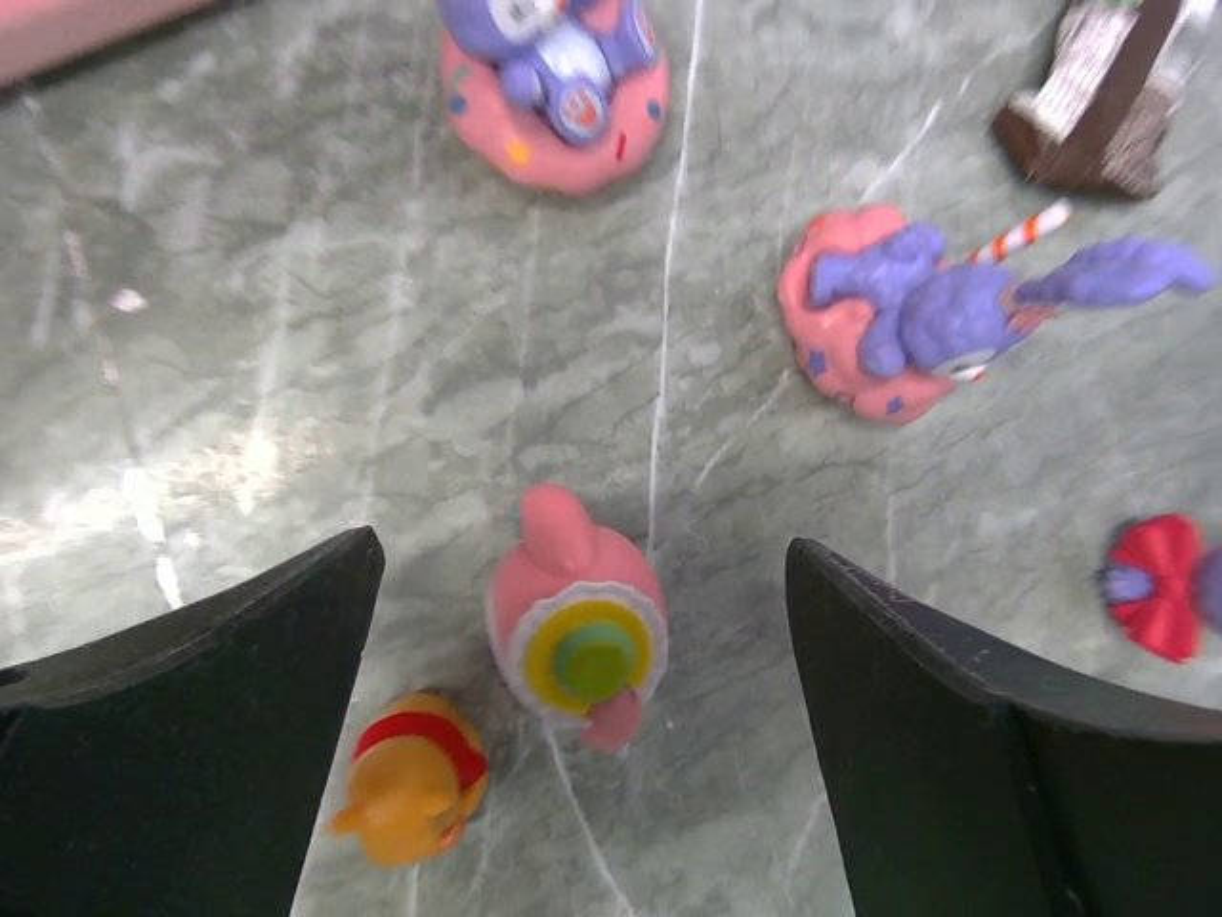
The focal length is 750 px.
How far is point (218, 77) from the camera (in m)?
0.194
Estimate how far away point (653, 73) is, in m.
0.199
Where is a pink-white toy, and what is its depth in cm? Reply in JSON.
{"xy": [575, 597], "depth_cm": 14.7}
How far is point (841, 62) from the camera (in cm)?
23.4
